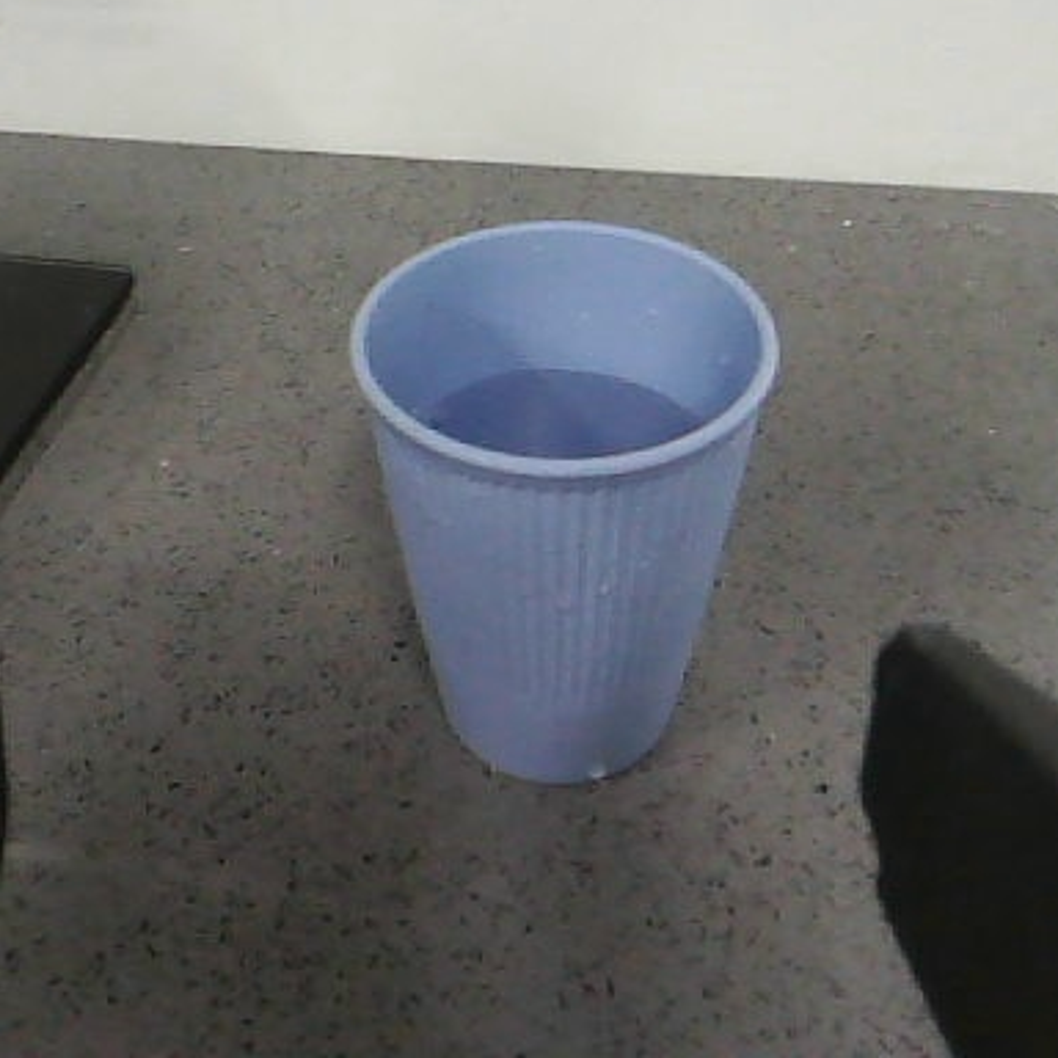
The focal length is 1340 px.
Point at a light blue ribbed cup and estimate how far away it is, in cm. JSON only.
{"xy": [563, 494], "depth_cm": 23.4}
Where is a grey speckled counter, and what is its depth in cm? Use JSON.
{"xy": [221, 566], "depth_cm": 36.9}
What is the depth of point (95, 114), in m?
0.56
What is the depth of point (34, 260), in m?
0.48
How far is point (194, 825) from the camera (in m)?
0.30
